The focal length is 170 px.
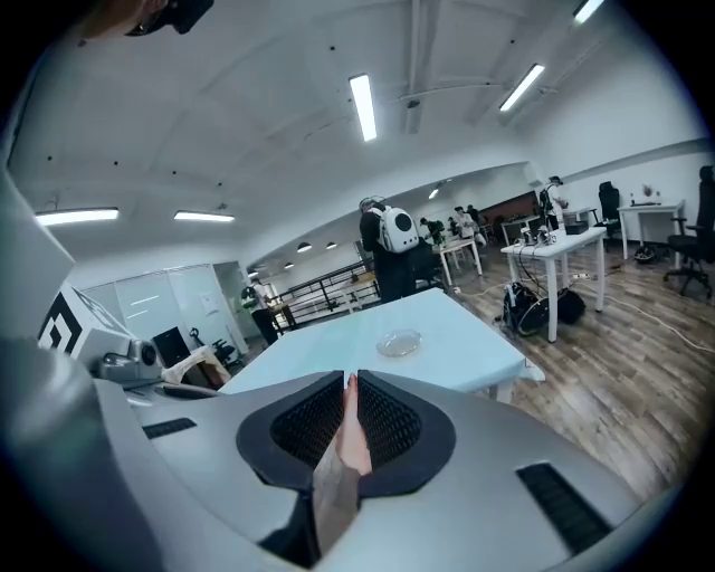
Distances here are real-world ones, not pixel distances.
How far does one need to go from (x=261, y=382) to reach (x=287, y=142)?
346.0 cm

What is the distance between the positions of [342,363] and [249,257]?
13.811 feet

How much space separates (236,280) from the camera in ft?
12.366

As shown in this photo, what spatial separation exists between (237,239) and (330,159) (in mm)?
2914

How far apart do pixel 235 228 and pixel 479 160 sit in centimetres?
592.1

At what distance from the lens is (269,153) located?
2.356 meters

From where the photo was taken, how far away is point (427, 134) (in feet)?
8.751

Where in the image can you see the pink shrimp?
(351, 430)

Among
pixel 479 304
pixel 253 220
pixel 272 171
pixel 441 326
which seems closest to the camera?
pixel 441 326

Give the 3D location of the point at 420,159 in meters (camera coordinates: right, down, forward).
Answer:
(1.310, -2.614, 2.873)

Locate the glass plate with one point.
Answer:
(399, 342)

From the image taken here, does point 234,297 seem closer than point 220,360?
No

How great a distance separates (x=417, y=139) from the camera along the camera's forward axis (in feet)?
8.915

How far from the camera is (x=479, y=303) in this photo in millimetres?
1974

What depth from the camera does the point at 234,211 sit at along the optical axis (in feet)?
10.706

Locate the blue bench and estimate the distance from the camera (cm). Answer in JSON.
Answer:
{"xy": [458, 342], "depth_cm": 46.7}

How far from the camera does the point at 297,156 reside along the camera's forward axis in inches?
104.83

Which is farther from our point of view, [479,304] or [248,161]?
[248,161]

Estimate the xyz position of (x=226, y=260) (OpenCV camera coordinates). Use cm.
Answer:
(-302.5, -58.5, 332.0)

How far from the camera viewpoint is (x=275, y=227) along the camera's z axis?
11.471 ft
